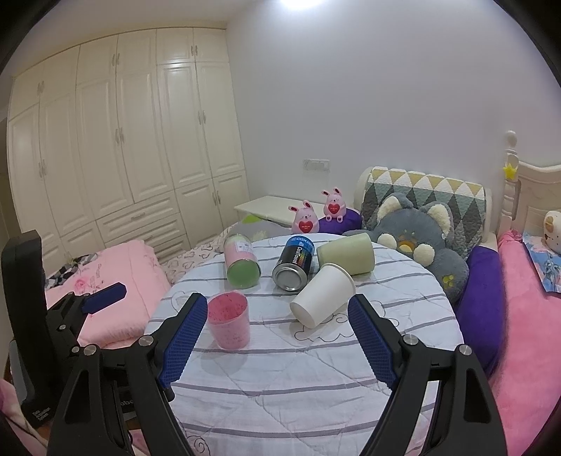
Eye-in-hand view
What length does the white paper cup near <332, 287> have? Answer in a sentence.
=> The estimate for the length of the white paper cup near <332, 287> is 10.4 cm.
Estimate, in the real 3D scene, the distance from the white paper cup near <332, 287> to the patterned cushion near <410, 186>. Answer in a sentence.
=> As the crow flies, the white paper cup near <332, 287> to the patterned cushion near <410, 186> is 91.0 cm.
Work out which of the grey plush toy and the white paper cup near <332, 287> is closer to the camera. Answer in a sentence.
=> When the grey plush toy and the white paper cup near <332, 287> are compared by distance to the camera, the closer is the white paper cup.
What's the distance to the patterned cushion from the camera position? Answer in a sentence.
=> The patterned cushion has a depth from the camera of 91.3 cm.
